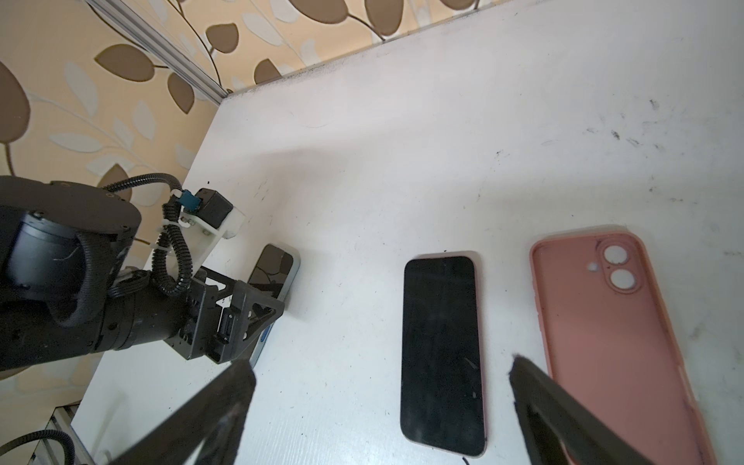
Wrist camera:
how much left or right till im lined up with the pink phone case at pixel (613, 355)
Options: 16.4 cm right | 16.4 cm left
16.4 cm right

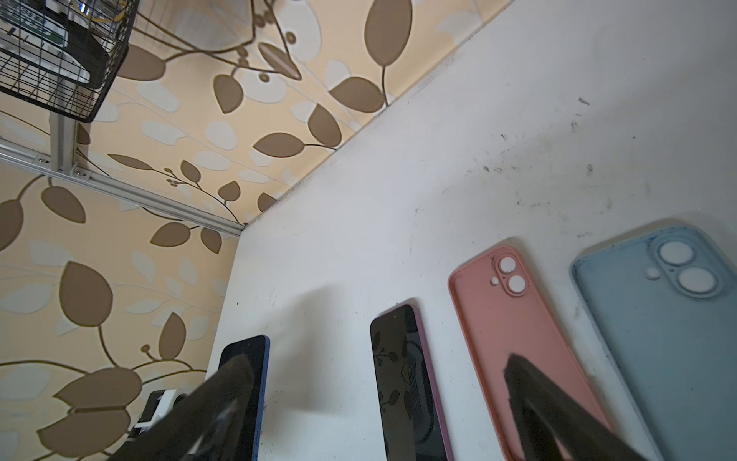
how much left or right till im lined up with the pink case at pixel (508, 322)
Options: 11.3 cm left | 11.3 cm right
11.3 cm right

